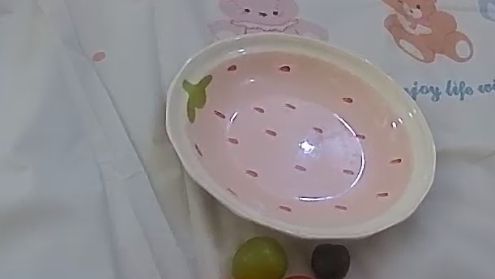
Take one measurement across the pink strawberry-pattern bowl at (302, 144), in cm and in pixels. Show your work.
Physical size: about 19.7 cm
Opposite edges: (167, 97), (432, 178)
Apparent size = sqrt((432 - 167)^2 + (178 - 97)^2) = 277 px
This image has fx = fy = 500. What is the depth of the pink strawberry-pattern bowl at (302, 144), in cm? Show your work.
Distance = focal length * physical size / apparent size = 500 * 19.7 / 277 = 35.6 cm
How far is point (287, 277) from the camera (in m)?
0.284
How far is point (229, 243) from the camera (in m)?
0.296
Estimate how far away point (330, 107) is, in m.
0.397
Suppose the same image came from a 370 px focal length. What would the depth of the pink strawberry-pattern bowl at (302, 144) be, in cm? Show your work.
Distance = focal length * physical size / apparent size = 370 * 19.7 / 277 = 26.3 cm
